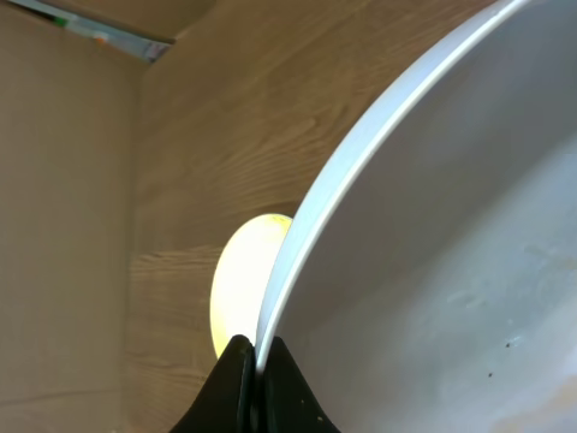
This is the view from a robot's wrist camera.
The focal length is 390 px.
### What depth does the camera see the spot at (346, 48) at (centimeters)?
38 cm.

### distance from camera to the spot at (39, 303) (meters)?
0.60 m.

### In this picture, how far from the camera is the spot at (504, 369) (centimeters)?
16 cm.

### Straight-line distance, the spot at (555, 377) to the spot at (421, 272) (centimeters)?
9 cm.

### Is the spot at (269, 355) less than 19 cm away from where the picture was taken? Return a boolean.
True

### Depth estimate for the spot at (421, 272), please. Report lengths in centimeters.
13 cm.

